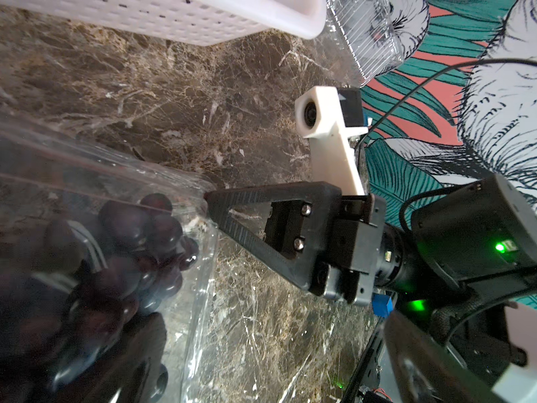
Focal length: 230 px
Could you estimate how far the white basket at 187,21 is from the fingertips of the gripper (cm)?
17.3 cm

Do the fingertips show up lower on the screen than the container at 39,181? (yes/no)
yes

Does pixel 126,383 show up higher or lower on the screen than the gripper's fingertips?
lower

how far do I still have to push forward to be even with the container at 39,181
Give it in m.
0.055 m

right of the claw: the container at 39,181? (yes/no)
no

